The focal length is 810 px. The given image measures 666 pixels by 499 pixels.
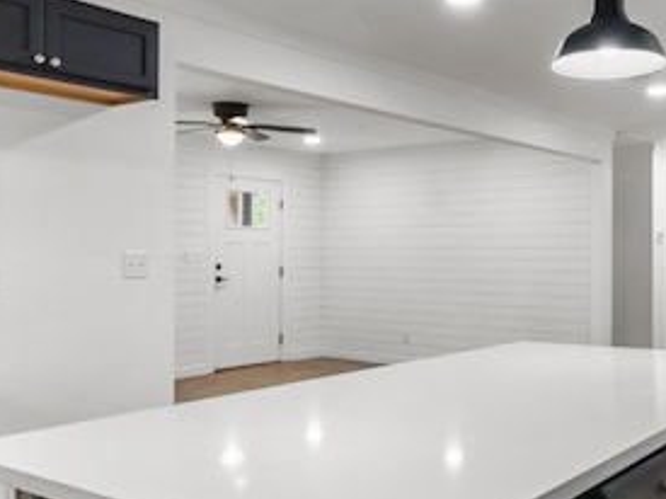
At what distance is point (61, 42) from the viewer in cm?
309

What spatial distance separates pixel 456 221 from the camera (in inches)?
343

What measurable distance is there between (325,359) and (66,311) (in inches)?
250

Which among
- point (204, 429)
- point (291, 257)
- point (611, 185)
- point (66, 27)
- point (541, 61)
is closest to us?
point (204, 429)

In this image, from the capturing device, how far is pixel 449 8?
152 inches

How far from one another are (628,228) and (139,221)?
576 centimetres

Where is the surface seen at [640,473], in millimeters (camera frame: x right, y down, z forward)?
(549, 400, 1376)

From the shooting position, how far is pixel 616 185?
809 centimetres

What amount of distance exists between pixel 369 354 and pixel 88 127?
247 inches

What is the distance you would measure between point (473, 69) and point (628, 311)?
156 inches

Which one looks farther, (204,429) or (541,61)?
(541,61)

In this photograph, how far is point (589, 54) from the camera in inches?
93.4

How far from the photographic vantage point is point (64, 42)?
310 centimetres

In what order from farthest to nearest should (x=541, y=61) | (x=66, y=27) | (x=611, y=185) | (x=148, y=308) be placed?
(x=611, y=185)
(x=541, y=61)
(x=148, y=308)
(x=66, y=27)

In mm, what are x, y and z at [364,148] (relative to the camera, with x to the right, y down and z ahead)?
(398, -1166, 9383)

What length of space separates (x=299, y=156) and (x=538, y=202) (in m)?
3.09

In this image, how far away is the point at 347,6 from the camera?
3.90 meters

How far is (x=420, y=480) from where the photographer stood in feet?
3.90

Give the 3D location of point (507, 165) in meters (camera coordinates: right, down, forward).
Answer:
(1.84, -0.87, 8.25)

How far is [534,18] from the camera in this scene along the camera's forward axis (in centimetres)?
397

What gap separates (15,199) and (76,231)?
0.88 feet

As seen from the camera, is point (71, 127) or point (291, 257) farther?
point (291, 257)

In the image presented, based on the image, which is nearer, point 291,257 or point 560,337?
point 560,337
